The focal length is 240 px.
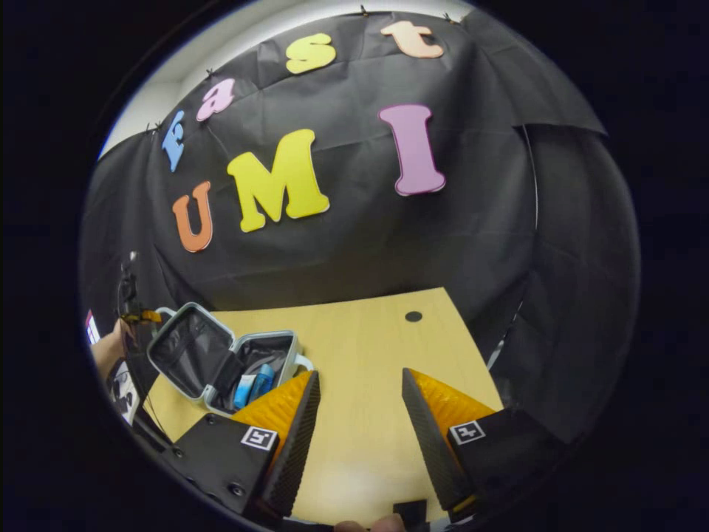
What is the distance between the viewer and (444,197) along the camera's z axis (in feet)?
2.363

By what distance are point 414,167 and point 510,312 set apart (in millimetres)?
790

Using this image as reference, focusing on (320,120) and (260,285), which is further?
(260,285)

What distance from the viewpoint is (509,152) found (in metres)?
0.630

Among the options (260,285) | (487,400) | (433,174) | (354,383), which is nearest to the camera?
(487,400)

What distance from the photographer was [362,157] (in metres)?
0.688

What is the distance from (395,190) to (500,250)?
1.502 ft

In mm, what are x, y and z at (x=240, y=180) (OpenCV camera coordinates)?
(-395, -348, 736)

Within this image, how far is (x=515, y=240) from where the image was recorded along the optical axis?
0.765m

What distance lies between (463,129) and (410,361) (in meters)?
0.817

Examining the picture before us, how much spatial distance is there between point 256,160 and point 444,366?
90.8 cm

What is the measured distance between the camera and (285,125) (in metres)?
0.651

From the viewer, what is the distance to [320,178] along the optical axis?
0.731m

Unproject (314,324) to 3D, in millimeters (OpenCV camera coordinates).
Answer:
(-136, 226, 803)

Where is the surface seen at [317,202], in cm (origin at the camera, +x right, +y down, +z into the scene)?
(-11.8, -23.7, 76.6)

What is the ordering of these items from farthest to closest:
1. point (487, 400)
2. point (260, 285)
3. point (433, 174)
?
1. point (260, 285)
2. point (433, 174)
3. point (487, 400)

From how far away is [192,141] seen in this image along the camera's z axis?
0.646m

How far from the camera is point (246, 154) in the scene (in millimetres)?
698

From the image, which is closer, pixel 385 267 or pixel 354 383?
pixel 354 383

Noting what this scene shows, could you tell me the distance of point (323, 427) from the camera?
0.406 metres

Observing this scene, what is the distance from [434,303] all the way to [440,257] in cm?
18.1

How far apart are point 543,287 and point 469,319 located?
1.188ft

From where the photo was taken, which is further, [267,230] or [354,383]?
[267,230]
